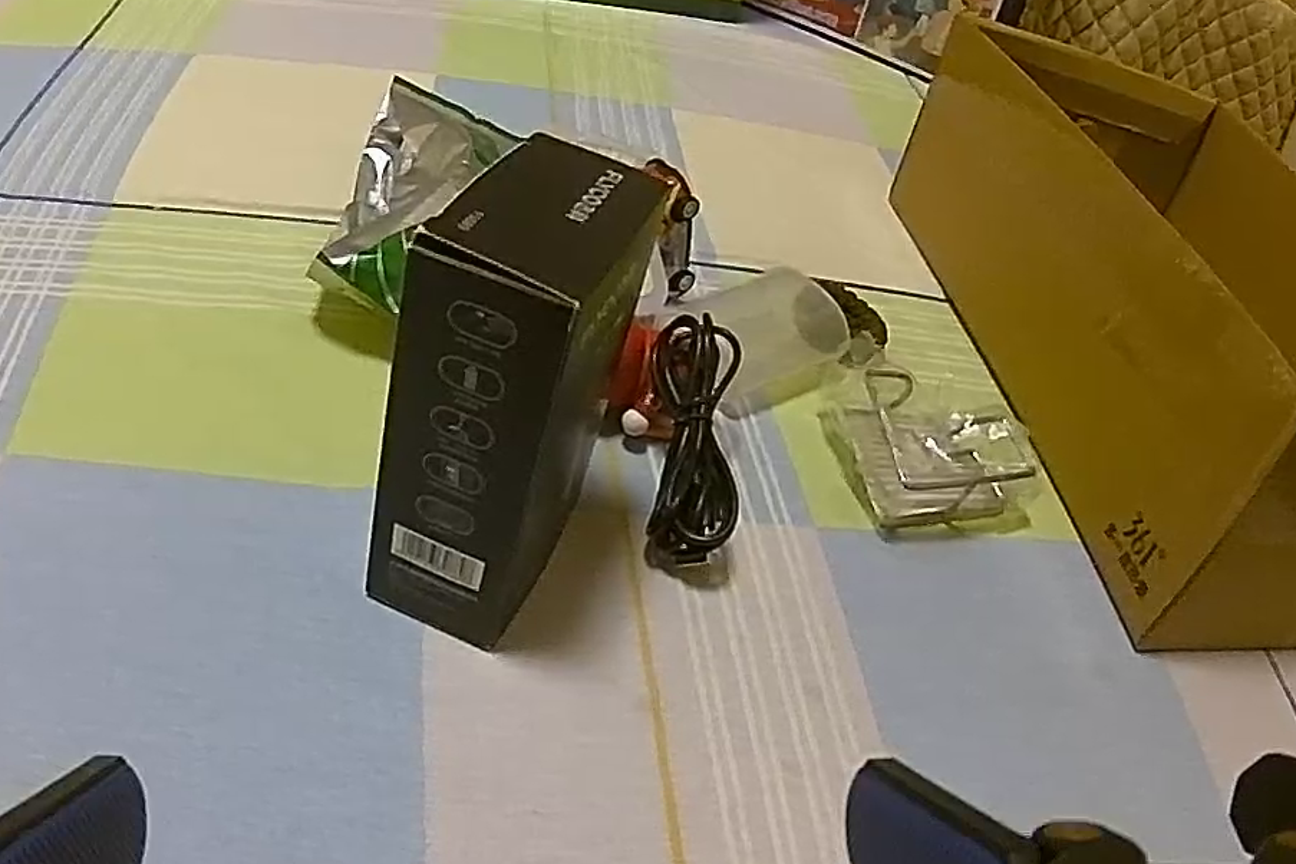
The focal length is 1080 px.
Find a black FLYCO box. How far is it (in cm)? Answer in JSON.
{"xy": [528, 273], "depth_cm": 24.4}
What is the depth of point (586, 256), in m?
0.254
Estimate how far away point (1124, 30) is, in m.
0.802
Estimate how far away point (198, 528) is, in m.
0.340
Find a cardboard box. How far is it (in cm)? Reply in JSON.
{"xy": [1279, 455], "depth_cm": 29.6}
